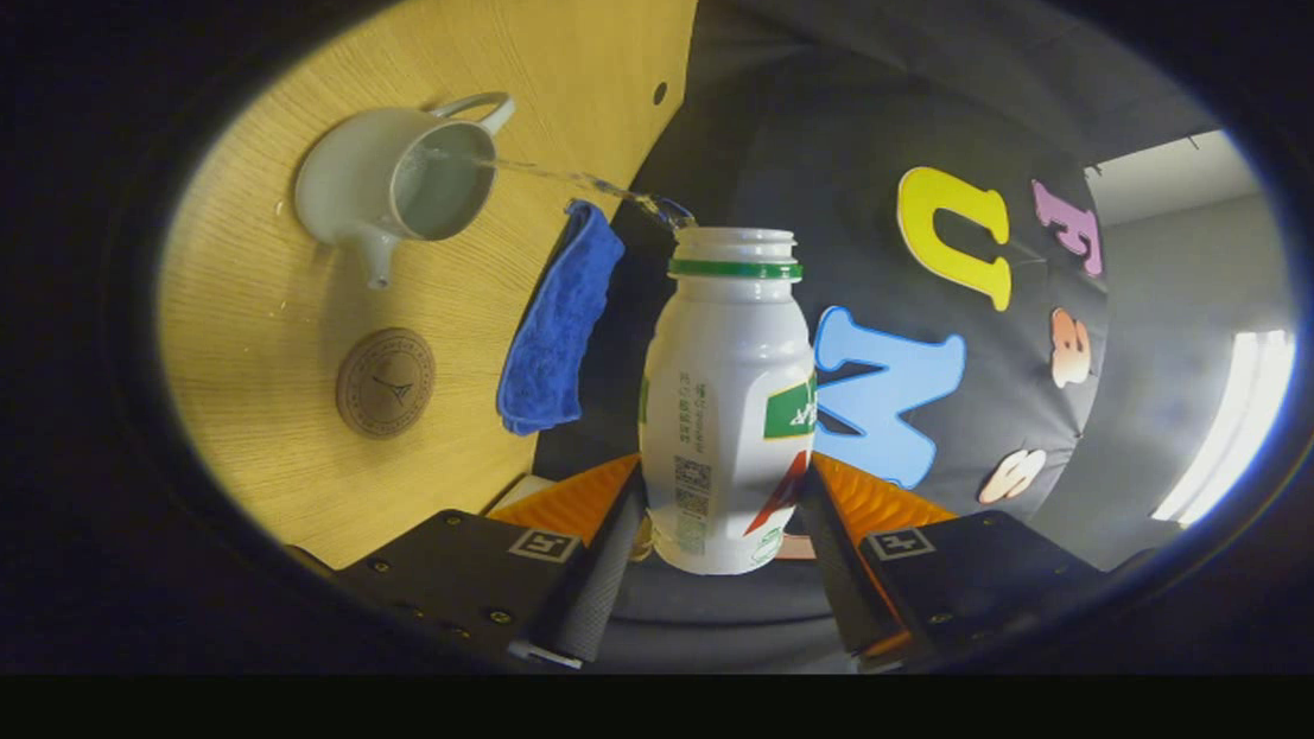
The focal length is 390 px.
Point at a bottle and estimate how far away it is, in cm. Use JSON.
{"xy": [731, 381], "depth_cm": 10.1}
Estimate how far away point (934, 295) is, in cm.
53.5
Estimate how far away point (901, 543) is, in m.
0.072
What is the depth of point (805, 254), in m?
0.546
